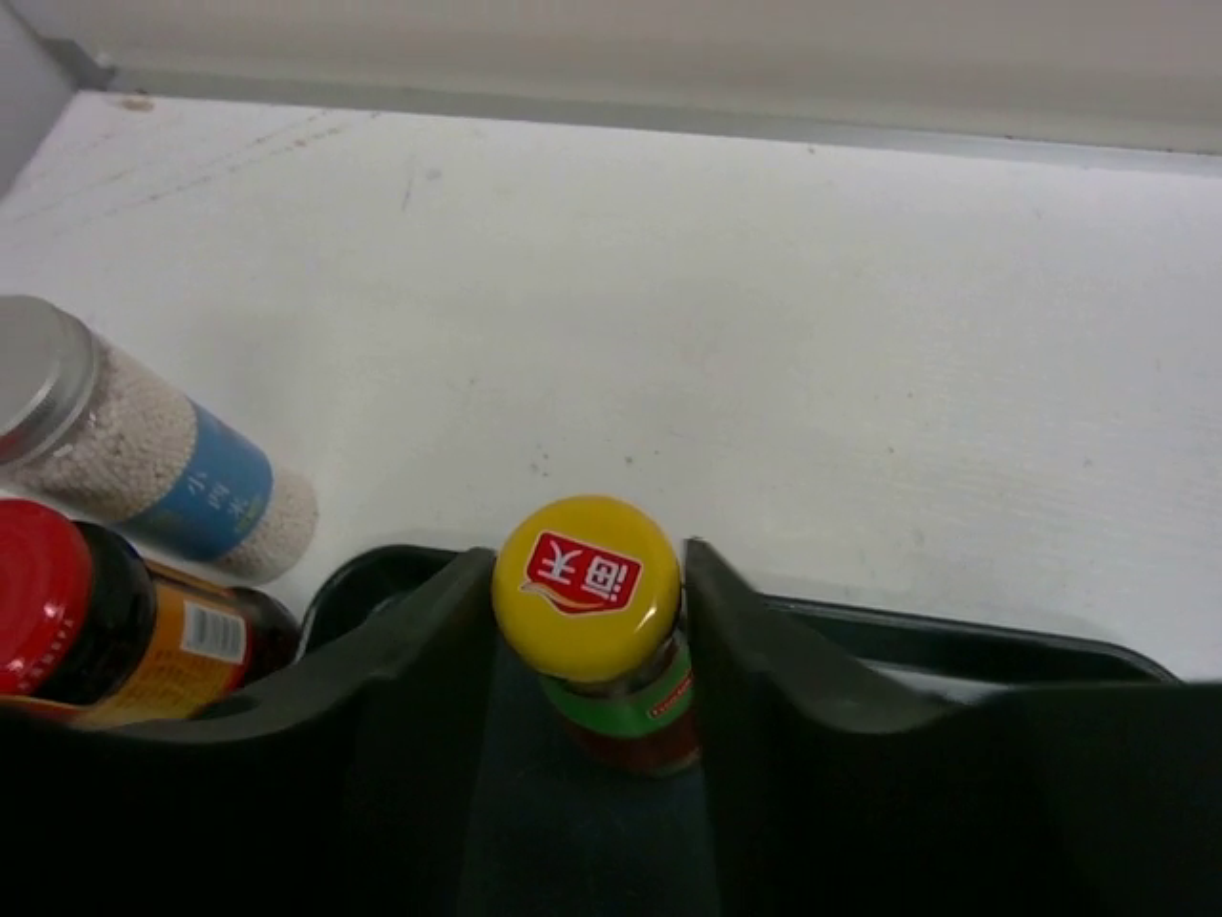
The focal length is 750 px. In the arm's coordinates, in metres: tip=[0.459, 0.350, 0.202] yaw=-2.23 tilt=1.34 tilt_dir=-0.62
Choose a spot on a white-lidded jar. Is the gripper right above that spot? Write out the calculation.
White-lidded jar: at (104, 440)
Where the gripper would land: (589, 562)
Offset right in the image: about -0.171 m
Offset up in the image: about 0.069 m
Image right, in the arm's axes = (cos(yaw), sin(yaw)) = (cos(-2.23), sin(-2.23)) = (-0.612, -0.790)
Image up, in the arm's axes = (-sin(yaw), cos(yaw)) = (0.790, -0.612)
Move = offset right * image right + offset up * image up = -0.171 * (-0.612, -0.790) + 0.069 * (0.790, -0.612) = (0.159, 0.093) m
Target = tip + move = (0.459, 0.350) + (0.159, 0.093) = (0.618, 0.443) m
Length of the move = sqrt(0.159^2 + 0.093^2) = 0.184 m
Lined up (within 0.02 m)? 0.184 >= 0.02, so no
